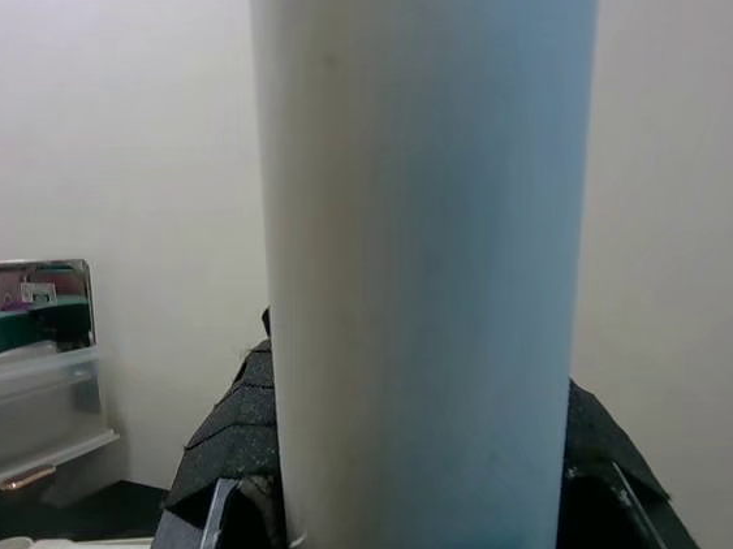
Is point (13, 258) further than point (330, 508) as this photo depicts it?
Yes

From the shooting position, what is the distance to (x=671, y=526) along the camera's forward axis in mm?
65

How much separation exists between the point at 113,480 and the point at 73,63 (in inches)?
25.98

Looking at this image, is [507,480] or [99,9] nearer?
[507,480]

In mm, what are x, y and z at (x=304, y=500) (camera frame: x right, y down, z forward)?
(-7, 27, 62)

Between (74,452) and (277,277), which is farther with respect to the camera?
(74,452)

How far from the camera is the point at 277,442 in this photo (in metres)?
0.068

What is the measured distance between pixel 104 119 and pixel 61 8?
191 millimetres

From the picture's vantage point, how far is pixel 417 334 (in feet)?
0.187

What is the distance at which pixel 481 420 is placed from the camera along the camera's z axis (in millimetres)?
60

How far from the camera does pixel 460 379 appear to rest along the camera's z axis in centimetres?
5.8

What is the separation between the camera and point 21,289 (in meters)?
0.855

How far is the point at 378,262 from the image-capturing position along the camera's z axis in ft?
0.183

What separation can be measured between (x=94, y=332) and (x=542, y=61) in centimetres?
87.2

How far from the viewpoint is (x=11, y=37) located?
2.771 ft

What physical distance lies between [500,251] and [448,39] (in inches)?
0.87

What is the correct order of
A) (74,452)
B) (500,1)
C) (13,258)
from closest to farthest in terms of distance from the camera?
(500,1) < (74,452) < (13,258)

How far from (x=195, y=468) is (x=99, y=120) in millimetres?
875

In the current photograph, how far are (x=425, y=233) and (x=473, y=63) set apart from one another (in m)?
0.018

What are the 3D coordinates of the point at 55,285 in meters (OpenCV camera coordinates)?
(-0.494, 0.018, 0.827)

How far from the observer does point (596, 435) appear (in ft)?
0.246

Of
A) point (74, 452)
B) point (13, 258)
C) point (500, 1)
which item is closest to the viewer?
point (500, 1)

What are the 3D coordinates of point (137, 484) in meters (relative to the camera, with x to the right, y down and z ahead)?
(-0.360, 0.331, 0.820)
